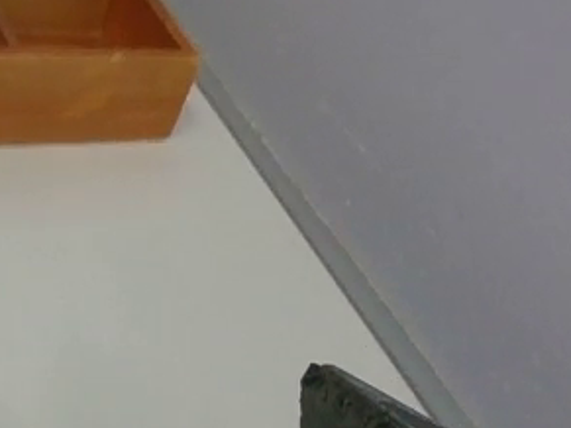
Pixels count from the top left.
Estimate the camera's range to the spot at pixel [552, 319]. About 389 mm
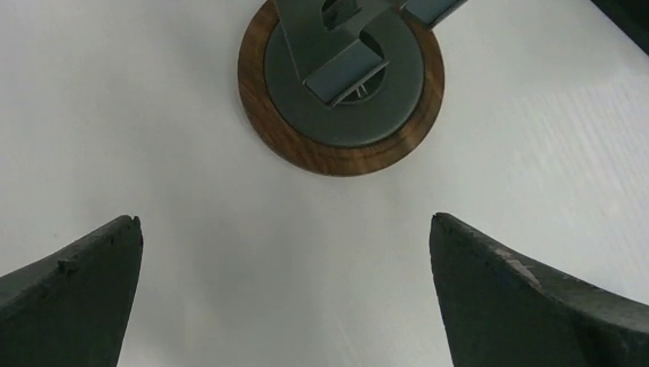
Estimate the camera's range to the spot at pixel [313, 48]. About 152 mm
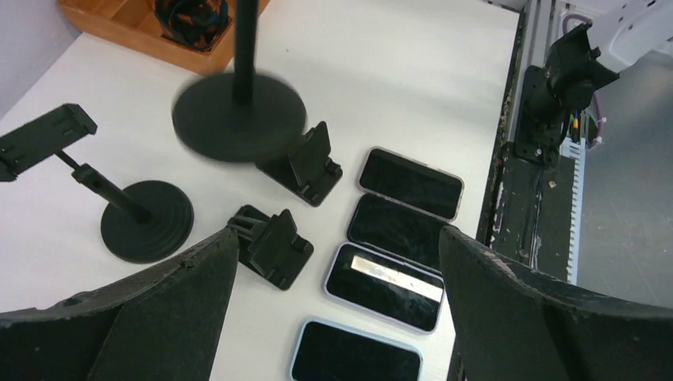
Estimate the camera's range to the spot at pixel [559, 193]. About 523 mm
